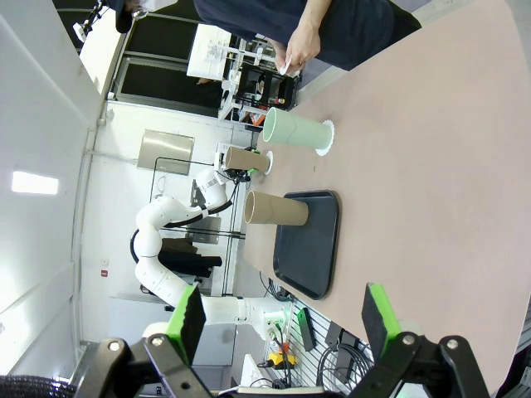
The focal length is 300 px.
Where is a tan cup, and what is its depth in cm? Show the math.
Pixel: (264, 209)
Edge pixels: (245, 205), (307, 218)
Span in the image = sqrt((307 - 245)**2 + (218 - 205)**2) = 63 px
True span ~ 17.0 cm
Depth = focal length * true span / span in the image = 300 * 17.0 / 63 = 81.0 cm
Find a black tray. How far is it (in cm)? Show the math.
Pixel: (304, 249)
Edge pixels: (300, 290), (311, 191)
Span in the image = sqrt((311 - 300)**2 + (290 - 191)**2) = 100 px
True span ~ 26.6 cm
Depth = focal length * true span / span in the image = 300 * 26.6 / 100 = 79.8 cm
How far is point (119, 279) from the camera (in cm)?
419.0
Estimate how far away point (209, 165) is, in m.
4.594
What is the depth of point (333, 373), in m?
0.785
